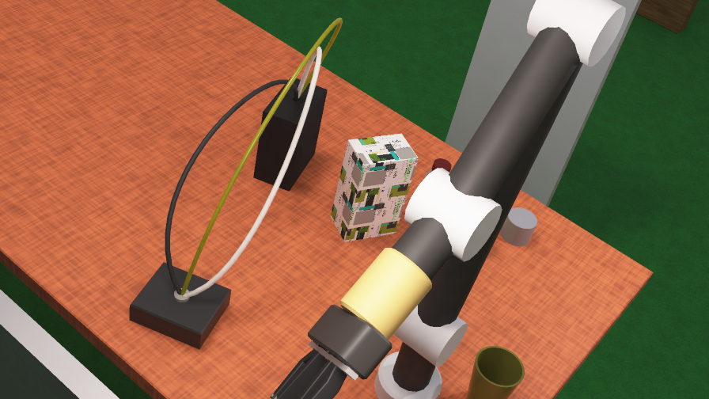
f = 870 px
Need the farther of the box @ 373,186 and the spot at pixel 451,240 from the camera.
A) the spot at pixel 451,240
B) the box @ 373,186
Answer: B
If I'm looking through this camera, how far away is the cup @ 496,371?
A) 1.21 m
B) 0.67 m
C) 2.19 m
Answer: A
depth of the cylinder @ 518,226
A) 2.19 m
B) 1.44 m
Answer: B
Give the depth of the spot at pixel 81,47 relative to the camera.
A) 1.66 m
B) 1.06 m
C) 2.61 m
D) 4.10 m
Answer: A
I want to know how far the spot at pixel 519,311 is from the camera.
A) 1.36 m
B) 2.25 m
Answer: A
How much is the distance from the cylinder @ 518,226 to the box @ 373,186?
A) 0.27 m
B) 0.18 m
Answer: A
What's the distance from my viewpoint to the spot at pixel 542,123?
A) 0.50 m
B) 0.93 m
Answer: B
